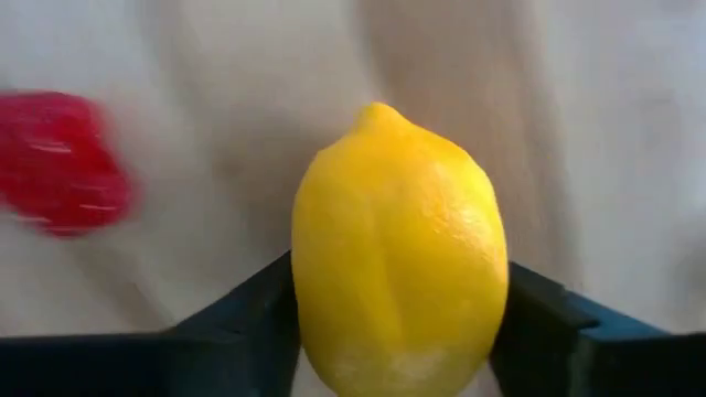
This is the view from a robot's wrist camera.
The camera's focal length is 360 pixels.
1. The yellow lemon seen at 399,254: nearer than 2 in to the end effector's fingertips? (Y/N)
Y
